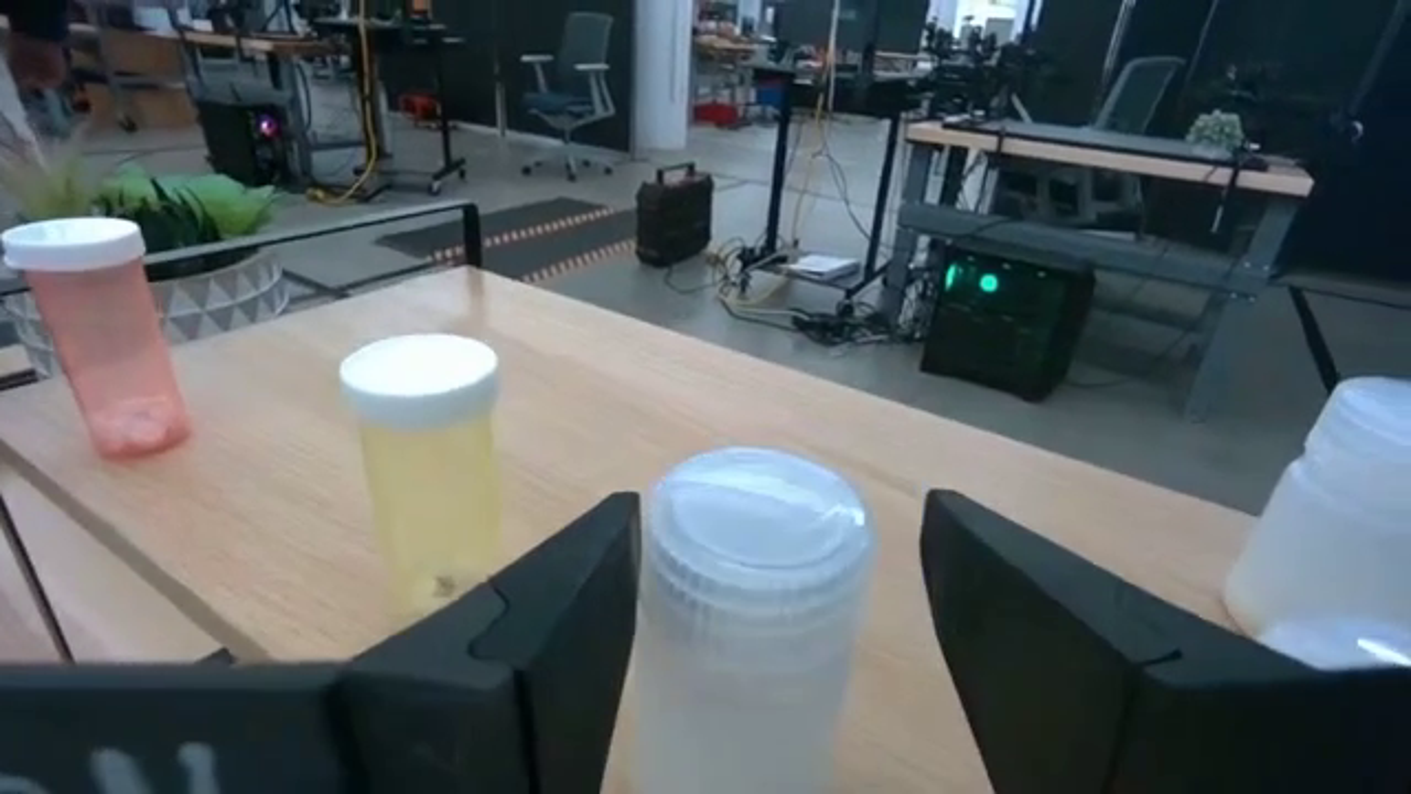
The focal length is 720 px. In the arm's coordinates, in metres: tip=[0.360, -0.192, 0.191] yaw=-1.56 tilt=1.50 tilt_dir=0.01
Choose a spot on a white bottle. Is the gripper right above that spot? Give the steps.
White bottle: at (757, 541)
Where the gripper would land: (784, 524)
Offset right in the picture ≈ -0.005 m
Offset up in the picture ≈ -0.015 m
Picture right, in the arm's axes = (cos(yaw), sin(yaw)) = (cos(-1.56), sin(-1.56)) = (0.011, -1.000)
Picture up, in the arm's axes = (-sin(yaw), cos(yaw)) = (1.000, 0.011)
Move = offset right × picture right + offset up × picture up = -0.005 × (0.011, -1.000) + (-0.015) × (1.000, 0.011) = (-0.015, 0.005) m
Goal = tip + move = (0.360, -0.192) + (-0.015, 0.005) = (0.345, -0.187) m
Distance to move = √((-0.015)² + 0.005²) = 0.016 m
Lined up (within 0.02 m)? 0.016 < 0.02, so yes
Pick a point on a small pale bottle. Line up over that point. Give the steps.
Small pale bottle: at (419, 378)
Where the gripper would land: (784, 524)
Offset right in the picture ≈ -0.063 m
Offset up in the picture ≈ 0.025 m
Picture right, in the arm's axes = (cos(yaw), sin(yaw)) = (cos(-1.56), sin(-1.56)) = (0.011, -1.000)
Picture up, in the arm's axes = (-sin(yaw), cos(yaw)) = (1.000, 0.011)
Move = offset right × picture right + offset up × picture up = -0.063 × (0.011, -1.000) + 0.025 × (1.000, 0.011) = (0.024, 0.063) m
Goal = tip + move = (0.360, -0.192) + (0.024, 0.063) = (0.384, -0.129) m
Distance to move = √(0.024² + 0.063²) = 0.067 m
Lined up before moving (within 0.02 m)? 0.067 ≥ 0.02, so no
